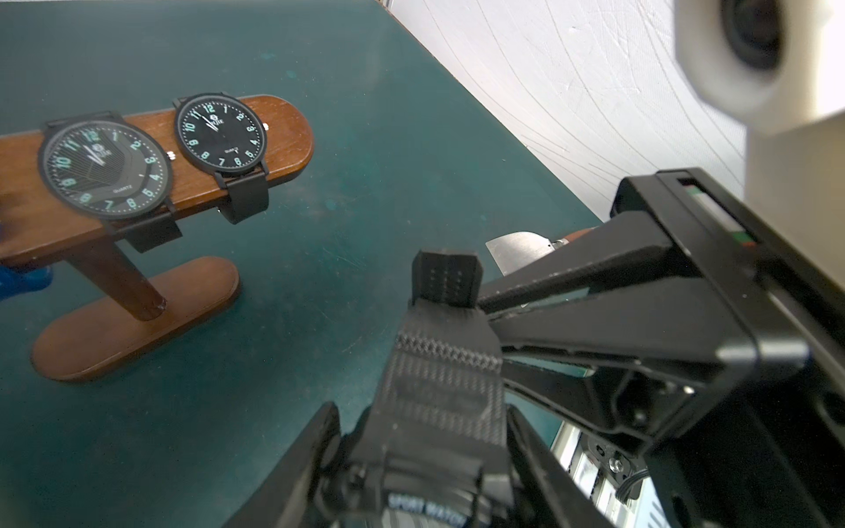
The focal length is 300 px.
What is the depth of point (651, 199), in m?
0.10
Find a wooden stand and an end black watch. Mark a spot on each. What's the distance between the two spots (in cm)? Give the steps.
Wooden stand: pixel (115, 328), depth: about 21.1 cm
End black watch: pixel (221, 134), depth: about 14.9 cm
Gap across the image: about 15.8 cm
Depth gap = 21.1 - 14.9 = 6.2 cm
Distance = sqrt(gap across the image^2 + depth gap^2) = sqrt(15.8^2 + 6.2^2) = 17.0 cm
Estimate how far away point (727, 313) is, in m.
0.07
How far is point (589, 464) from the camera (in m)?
0.30
